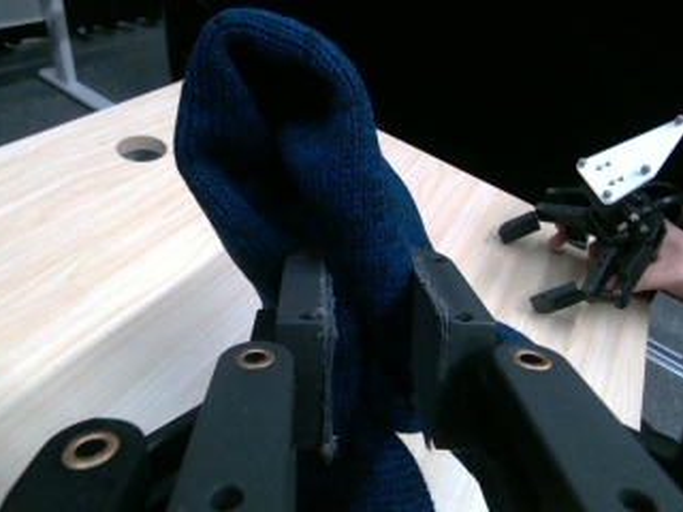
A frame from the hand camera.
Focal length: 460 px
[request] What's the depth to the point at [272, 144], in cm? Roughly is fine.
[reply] About 10cm
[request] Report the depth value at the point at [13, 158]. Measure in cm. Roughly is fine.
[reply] About 42cm
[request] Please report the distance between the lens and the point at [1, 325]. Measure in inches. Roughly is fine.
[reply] About 12in
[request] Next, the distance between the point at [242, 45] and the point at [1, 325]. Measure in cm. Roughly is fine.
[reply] About 32cm
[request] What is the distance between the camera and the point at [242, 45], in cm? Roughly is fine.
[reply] About 9cm
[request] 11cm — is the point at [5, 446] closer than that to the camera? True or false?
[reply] False
